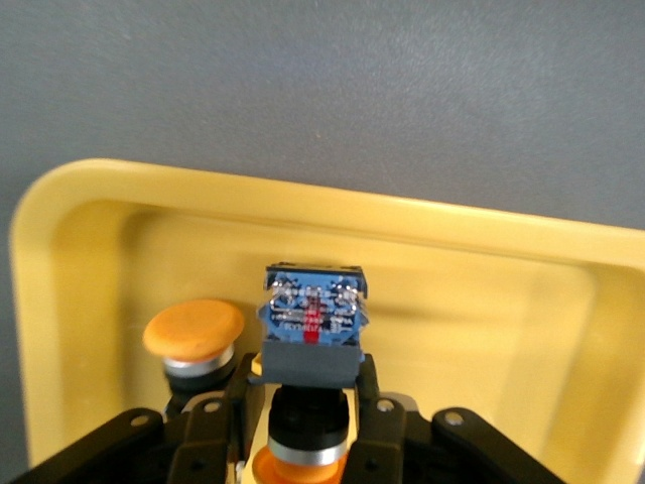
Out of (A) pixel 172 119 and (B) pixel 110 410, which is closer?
(A) pixel 172 119

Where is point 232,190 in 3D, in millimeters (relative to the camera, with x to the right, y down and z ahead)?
(-33, -19, 138)

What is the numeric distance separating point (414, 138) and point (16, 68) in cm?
16.6

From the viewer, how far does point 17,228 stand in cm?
13.7

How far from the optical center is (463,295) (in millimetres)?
180

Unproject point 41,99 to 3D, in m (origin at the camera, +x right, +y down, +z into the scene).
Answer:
(-0.118, -0.060, 0.161)

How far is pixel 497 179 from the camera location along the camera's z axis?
0.169 metres

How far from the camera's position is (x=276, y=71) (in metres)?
0.158

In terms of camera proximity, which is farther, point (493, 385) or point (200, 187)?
point (493, 385)

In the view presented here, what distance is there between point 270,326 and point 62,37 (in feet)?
0.466

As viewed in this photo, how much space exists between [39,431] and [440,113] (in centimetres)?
21.3

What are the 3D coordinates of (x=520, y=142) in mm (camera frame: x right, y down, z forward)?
(83, -43, 165)

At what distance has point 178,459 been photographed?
0.089m

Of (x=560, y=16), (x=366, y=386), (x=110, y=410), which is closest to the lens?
(x=366, y=386)

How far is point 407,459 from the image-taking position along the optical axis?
0.104m

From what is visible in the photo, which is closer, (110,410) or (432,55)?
(432,55)

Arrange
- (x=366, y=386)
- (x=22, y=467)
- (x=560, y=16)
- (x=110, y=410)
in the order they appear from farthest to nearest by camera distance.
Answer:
(x=22, y=467) → (x=110, y=410) → (x=560, y=16) → (x=366, y=386)

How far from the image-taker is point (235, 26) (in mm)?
154

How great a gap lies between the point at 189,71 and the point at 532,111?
14.3cm

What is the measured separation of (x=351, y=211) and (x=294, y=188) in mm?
22

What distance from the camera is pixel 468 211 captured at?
142 millimetres

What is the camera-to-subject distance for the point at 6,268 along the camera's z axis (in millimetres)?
181

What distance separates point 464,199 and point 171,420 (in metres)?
0.141
